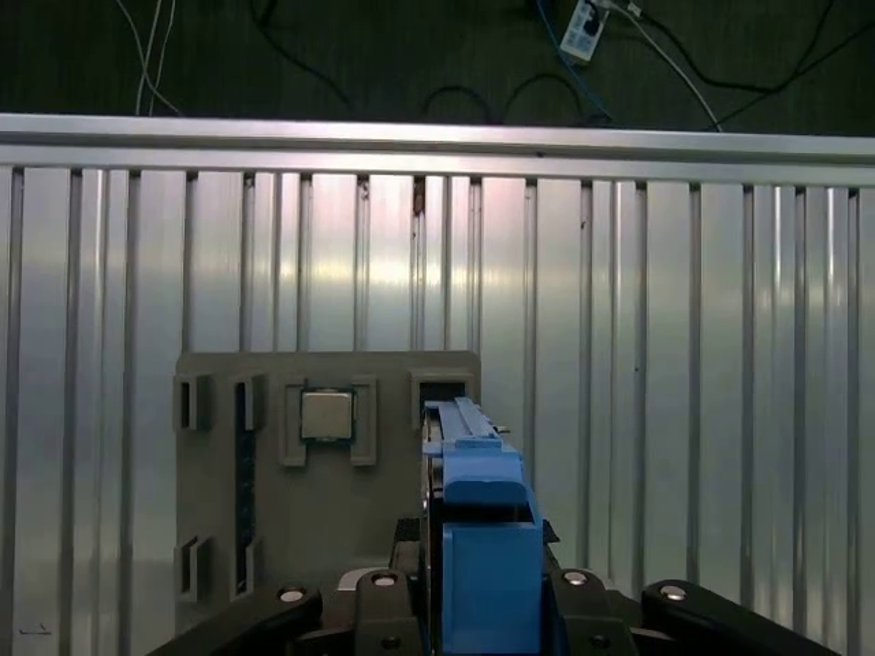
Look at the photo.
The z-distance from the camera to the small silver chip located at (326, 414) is 35.8 cm.
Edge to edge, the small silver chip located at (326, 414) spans 3.3 cm.
